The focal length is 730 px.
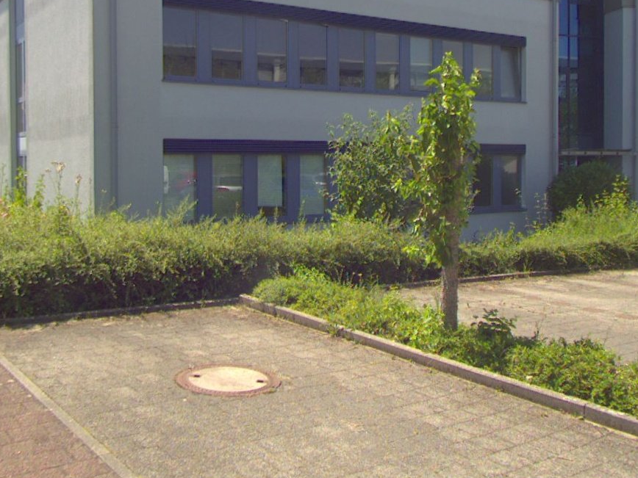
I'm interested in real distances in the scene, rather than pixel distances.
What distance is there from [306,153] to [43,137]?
6739 millimetres

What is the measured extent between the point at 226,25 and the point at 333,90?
10.7 feet

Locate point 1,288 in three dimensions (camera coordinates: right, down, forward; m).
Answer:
(-2.88, 0.44, 6.44)

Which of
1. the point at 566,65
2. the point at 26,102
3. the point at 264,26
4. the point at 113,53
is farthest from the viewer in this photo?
the point at 566,65

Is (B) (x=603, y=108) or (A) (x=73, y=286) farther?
(B) (x=603, y=108)

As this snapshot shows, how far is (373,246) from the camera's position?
372 inches

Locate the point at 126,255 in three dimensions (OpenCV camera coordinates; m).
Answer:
(-2.00, 0.17, 7.41)

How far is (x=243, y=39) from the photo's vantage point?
17.0 metres

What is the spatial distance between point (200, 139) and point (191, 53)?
1.94 metres

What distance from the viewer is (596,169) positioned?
2131cm

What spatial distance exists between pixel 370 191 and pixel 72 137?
7.74 meters

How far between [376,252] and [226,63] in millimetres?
8927

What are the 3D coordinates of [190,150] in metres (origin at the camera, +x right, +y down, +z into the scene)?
(-2.94, -1.93, 16.38)

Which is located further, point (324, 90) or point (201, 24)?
point (324, 90)

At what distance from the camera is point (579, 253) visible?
472 inches

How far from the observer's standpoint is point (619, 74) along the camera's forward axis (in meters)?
25.2

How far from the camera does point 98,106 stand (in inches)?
584

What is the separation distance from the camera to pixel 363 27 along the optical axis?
19.2 m

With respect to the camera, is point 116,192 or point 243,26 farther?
point 243,26

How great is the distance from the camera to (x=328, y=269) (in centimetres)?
884

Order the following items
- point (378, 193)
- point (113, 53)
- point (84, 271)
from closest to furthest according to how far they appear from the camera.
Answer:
point (84, 271) < point (378, 193) < point (113, 53)

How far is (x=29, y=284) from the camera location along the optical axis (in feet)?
21.9

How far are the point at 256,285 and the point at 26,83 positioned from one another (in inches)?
549
